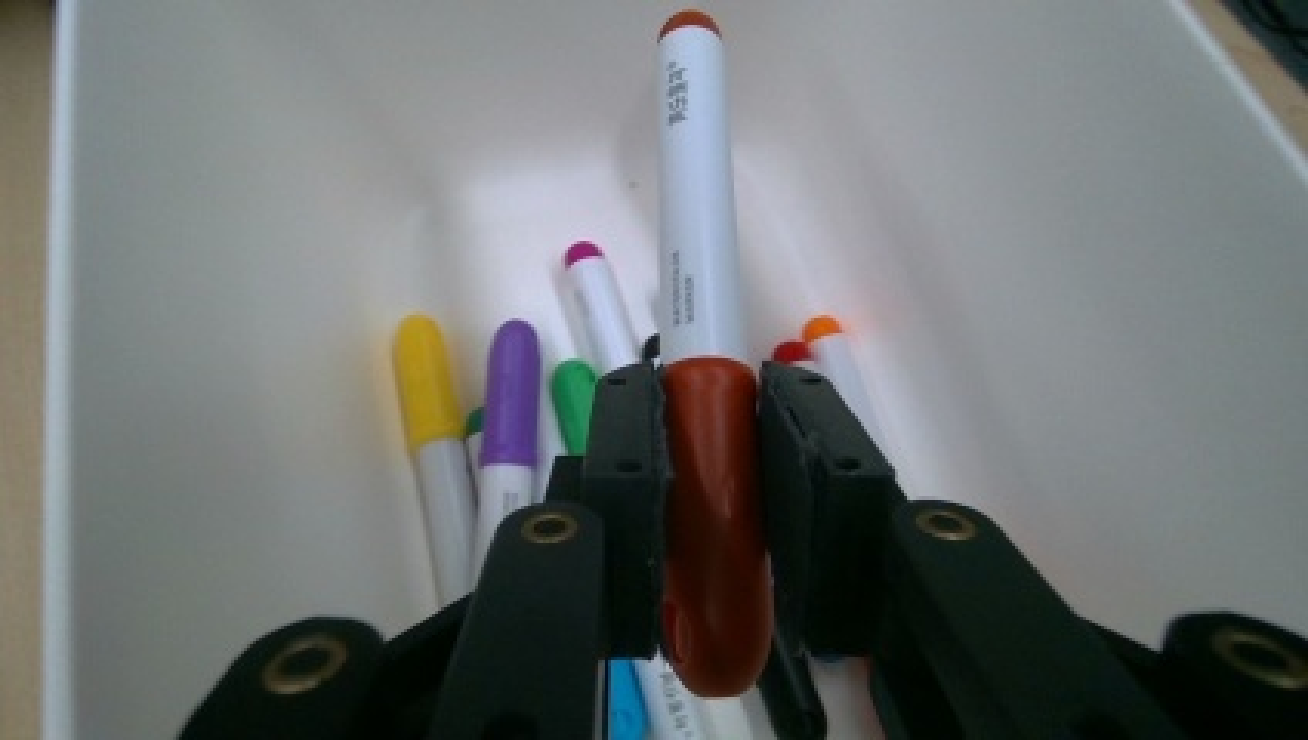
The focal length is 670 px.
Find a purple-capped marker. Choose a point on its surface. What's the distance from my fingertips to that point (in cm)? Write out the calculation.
Where the fingertips would meet: at (705, 409), depth ≈ 11.2 cm
Purple-capped marker: at (507, 460), depth ≈ 19.6 cm
Ahead = object depth - fingertip depth = 19.6 - 11.2 = 8.4 cm
Right of the fingertips ≈ -5.1 cm
Down from the fingertips ≈ 2.0 cm
Distance = sqrt(ahead^2 + right^2 + down^2) = sqrt(8.4^2 + (-5.1)^2 + 2.0^2) = 10.0 cm
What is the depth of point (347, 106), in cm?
20.4
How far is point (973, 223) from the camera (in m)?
0.185
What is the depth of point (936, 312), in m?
0.209
